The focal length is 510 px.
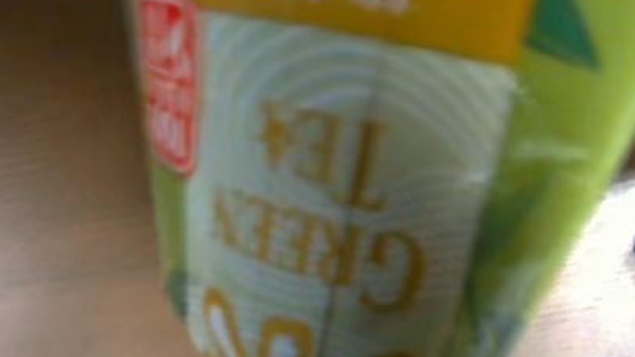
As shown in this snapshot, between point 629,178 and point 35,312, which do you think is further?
point 35,312

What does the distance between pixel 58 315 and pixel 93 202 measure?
0.146 ft

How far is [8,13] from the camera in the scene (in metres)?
0.112

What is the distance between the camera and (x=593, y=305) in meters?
0.142

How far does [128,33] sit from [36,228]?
2.47 inches

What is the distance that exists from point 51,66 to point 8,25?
0.011 metres

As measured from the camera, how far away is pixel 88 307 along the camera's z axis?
0.153 meters

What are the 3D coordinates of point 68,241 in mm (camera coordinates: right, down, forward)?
(-67, 17, 142)

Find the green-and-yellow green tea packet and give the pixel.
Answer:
[351,219]

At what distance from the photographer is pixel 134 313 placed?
15.3 cm

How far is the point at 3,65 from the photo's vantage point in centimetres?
11.8

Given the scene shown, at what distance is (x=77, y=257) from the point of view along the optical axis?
0.144 m

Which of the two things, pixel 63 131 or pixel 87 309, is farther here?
pixel 87 309

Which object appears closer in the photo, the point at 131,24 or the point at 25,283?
the point at 131,24

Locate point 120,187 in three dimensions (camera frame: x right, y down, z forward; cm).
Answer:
(-5.0, 0.2, 13.3)

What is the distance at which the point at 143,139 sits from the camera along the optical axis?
12.5 cm

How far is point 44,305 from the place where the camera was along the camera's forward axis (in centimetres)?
15.4
